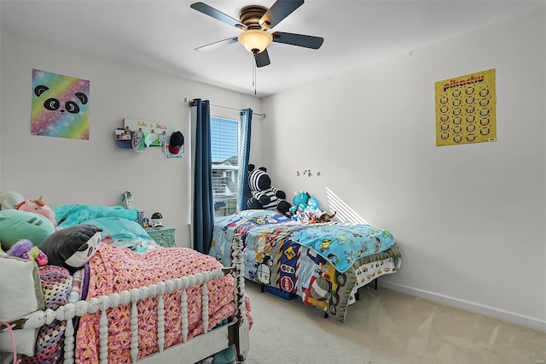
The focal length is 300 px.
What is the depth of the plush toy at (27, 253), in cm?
126.3
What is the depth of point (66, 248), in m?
1.307
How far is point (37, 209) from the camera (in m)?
1.942
